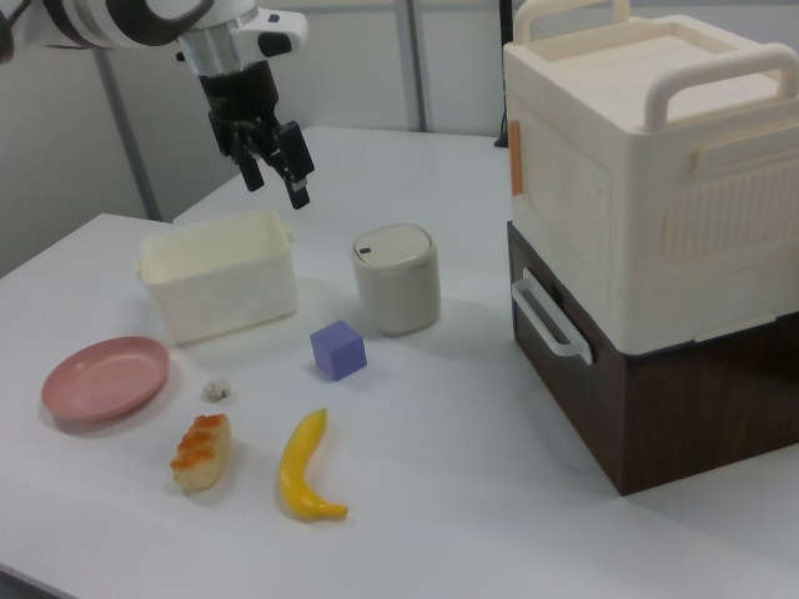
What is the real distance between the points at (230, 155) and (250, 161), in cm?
2.5
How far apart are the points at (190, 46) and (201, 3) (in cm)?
7.4
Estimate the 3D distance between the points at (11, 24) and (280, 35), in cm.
24.3
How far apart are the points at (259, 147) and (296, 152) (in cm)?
4.9
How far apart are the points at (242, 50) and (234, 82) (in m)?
0.04
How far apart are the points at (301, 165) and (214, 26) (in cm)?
16.7
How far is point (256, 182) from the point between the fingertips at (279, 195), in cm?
4.4
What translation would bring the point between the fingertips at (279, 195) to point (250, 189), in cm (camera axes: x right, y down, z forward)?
-3.8, -1.1, 2.1
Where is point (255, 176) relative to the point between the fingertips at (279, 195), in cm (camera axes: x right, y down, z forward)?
-3.2, -2.6, 2.0
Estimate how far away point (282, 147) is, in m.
0.81
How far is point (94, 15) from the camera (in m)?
0.67
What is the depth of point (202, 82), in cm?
80.1
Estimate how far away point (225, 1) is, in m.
0.74
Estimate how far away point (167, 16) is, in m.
0.67
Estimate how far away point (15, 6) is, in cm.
68.5
